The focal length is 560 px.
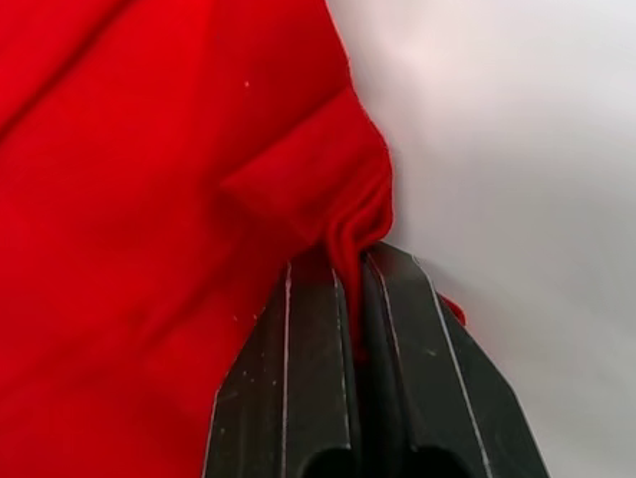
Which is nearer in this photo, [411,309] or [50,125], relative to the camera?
[411,309]

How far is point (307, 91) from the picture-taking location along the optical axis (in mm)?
89

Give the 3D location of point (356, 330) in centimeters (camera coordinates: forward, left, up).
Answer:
(7.8, -0.5, -1.2)

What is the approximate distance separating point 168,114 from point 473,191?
0.055 metres

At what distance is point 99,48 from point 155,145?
0.076ft

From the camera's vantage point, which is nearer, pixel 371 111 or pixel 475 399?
pixel 475 399

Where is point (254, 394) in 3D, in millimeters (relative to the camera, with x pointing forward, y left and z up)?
(64, 7, -17)

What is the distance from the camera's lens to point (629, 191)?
8.4cm

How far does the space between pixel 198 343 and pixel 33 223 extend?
47 mm

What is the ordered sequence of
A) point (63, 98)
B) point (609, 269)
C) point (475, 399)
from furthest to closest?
point (63, 98), point (609, 269), point (475, 399)

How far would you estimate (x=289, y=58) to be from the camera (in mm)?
89

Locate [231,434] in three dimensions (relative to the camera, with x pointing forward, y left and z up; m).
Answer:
(0.061, 0.009, -0.020)

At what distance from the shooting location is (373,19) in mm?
93

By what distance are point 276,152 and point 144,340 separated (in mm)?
46

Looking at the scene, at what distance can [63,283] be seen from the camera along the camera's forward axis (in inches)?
4.58

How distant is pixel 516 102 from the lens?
8.8 cm

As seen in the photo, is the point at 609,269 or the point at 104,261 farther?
the point at 104,261

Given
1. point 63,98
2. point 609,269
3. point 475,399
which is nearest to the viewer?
point 475,399

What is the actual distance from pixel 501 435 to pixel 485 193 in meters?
0.042

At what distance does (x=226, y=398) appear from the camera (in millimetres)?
64

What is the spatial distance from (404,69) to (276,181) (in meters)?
0.028

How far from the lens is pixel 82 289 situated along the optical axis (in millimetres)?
114

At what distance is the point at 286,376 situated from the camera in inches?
2.54
